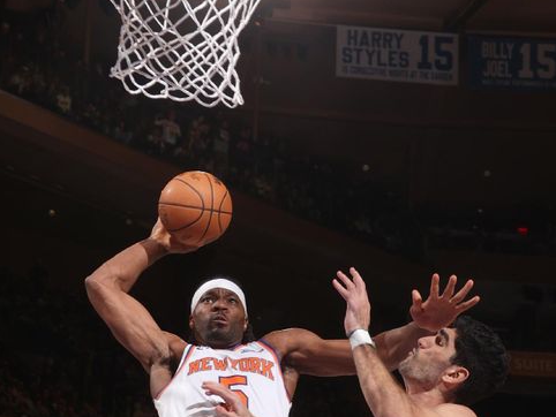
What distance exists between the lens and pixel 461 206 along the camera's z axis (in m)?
27.8

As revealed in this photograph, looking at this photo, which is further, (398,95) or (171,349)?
(398,95)

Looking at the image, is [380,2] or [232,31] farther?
[380,2]

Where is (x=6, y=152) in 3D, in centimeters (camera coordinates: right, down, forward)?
(-433, -89, 1926)

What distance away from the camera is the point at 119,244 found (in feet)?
76.3

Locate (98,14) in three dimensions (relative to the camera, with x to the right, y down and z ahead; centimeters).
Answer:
(-344, -373, 2326)

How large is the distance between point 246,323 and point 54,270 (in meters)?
17.6

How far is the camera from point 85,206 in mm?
22197

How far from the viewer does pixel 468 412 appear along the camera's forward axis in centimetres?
450

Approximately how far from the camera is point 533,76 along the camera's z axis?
23.8 meters

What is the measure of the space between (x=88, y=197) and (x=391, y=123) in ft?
26.8

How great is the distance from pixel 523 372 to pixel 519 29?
22.2 ft

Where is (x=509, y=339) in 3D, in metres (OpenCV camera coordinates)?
(4.76, 2.70, 25.38)

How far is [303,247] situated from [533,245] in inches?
211

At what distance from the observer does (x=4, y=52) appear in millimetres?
18144

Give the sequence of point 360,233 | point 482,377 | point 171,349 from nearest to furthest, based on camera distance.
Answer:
point 482,377, point 171,349, point 360,233

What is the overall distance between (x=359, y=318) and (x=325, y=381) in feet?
66.9

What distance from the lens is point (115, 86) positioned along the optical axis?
67.4 feet

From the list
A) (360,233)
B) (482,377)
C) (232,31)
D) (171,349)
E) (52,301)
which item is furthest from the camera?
(360,233)

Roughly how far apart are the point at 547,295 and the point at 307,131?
20.3 ft

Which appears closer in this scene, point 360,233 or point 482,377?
point 482,377

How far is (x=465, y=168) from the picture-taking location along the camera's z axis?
1100 inches

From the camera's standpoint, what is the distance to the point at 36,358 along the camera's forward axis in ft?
60.9
